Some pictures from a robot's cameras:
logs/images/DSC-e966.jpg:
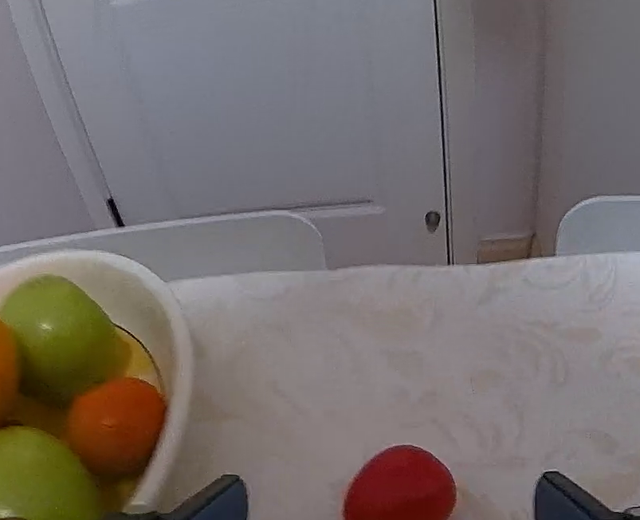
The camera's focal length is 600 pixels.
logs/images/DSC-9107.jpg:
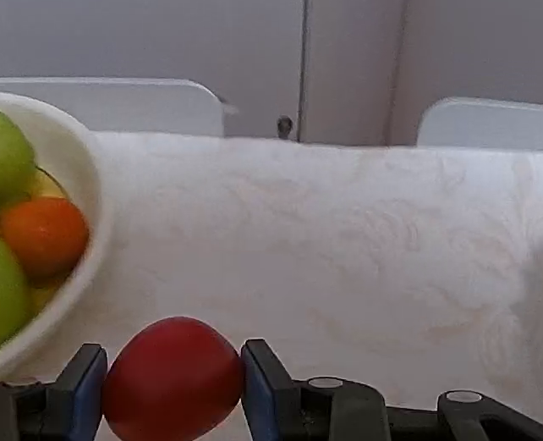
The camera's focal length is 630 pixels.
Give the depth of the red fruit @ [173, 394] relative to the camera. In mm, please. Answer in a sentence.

The red fruit @ [173, 394] sits about 135 mm away.

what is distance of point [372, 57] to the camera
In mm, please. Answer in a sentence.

It's roughly 1259 mm from the lens.

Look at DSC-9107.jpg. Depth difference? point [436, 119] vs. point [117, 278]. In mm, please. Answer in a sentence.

Depth difference is 54 mm.

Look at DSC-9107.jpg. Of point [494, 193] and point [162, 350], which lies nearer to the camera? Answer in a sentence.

Point [162, 350] is nearer the lens.

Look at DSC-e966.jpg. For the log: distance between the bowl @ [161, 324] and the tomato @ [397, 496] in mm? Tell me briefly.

Straight line: 121 mm.

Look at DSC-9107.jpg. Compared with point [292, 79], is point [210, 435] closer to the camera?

yes

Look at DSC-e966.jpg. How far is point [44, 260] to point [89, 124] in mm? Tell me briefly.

Roughly 1064 mm.

